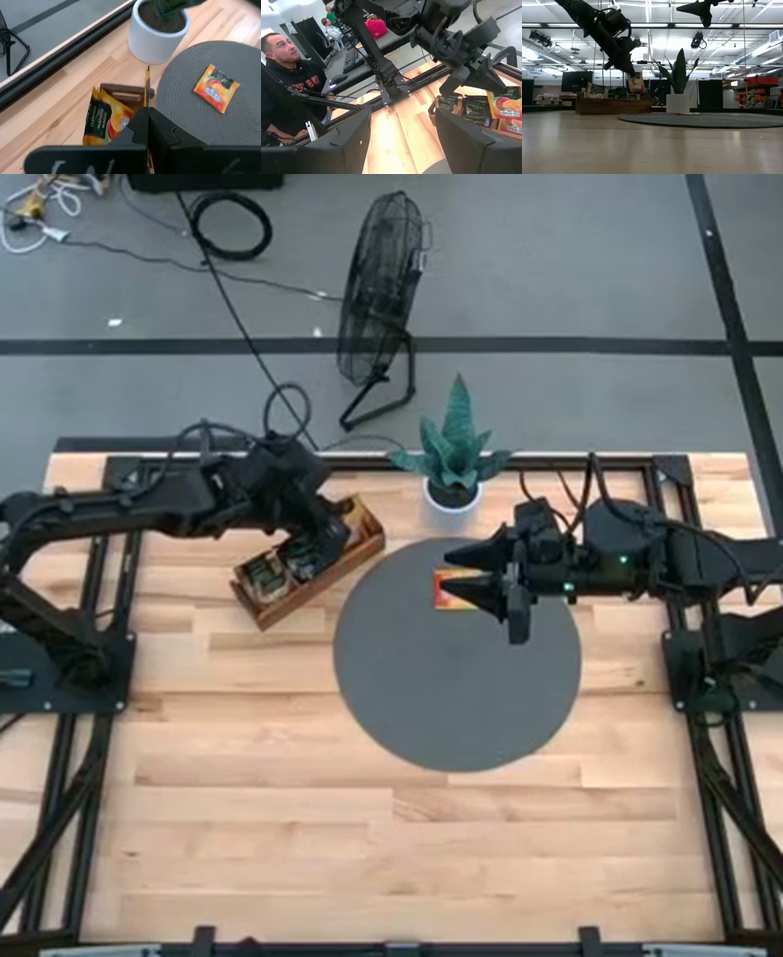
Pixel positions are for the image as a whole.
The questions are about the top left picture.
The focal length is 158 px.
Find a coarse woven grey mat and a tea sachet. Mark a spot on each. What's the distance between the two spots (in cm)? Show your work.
Coarse woven grey mat: pixel (248, 120), depth ≈ 27.5 cm
Tea sachet: pixel (215, 88), depth ≈ 28.5 cm
Offset across the image ≈ 7.7 cm
Depth offset = 28.5 - 27.5 = 1.0 cm
Straight-line distance = √(offset across the image² + depth offset²) = √(7.7² + 1.0²) = 7.8 cm
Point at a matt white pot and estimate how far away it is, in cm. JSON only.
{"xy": [156, 35], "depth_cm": 23.1}
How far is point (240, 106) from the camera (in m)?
0.28
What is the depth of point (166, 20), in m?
0.25
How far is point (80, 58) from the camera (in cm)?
27.6
